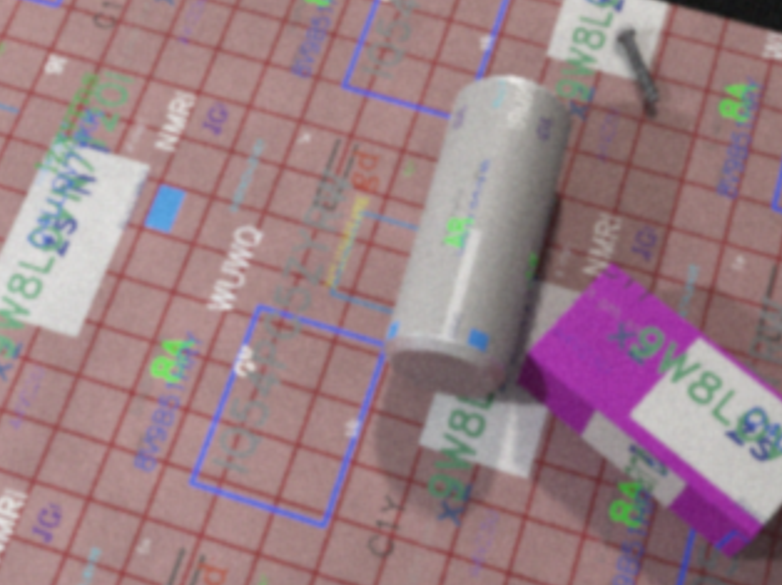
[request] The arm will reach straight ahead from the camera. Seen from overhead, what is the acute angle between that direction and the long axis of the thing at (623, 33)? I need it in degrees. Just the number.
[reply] 22
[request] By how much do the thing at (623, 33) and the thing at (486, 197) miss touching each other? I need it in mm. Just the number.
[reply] 53
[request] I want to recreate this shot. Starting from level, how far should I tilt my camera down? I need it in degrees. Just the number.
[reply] 65
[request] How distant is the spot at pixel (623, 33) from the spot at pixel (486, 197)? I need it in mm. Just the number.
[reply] 144
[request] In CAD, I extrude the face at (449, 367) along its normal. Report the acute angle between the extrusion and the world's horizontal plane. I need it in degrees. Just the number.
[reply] 1
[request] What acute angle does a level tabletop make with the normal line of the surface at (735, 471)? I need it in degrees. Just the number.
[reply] 90
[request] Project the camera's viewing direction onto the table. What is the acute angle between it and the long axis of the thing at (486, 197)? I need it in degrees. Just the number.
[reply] 10
